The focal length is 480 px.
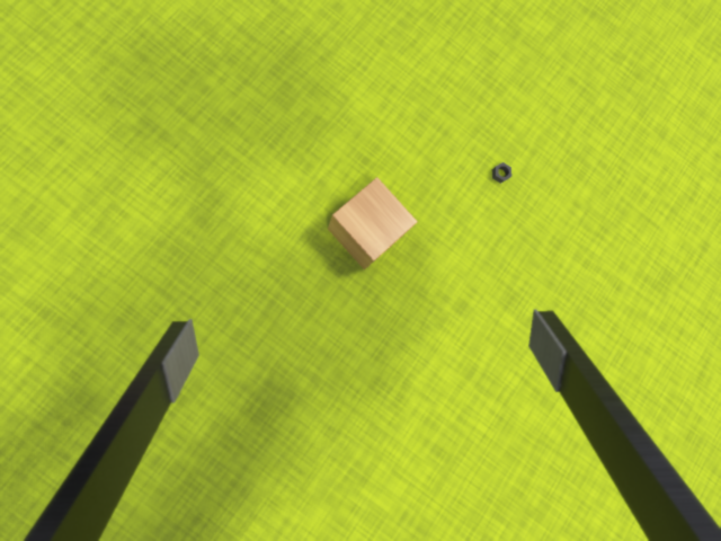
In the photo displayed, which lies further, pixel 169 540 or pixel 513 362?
pixel 513 362

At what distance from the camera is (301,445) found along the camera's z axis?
23.8 centimetres

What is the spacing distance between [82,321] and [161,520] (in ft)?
0.33

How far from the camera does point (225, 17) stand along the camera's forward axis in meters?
0.27

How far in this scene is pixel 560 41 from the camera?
0.971 ft

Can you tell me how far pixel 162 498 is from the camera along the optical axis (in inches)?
8.88

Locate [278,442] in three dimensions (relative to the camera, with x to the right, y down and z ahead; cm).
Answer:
(-4.1, 8.5, 23.7)

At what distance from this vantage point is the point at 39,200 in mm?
237

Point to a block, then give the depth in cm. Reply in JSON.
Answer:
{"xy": [371, 223], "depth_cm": 23.0}

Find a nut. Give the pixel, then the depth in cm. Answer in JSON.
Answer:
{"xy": [506, 171], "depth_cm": 27.5}

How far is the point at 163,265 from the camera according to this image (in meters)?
0.24

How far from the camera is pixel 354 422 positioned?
24.4cm

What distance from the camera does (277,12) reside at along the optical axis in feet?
0.89

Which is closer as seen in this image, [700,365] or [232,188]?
[232,188]

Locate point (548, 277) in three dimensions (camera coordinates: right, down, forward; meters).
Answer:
(0.107, 0.004, 0.271)

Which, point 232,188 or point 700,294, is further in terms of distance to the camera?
point 700,294

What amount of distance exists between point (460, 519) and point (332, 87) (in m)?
0.24

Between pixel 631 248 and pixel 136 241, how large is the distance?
27.6 cm

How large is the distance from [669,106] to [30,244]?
0.37 metres
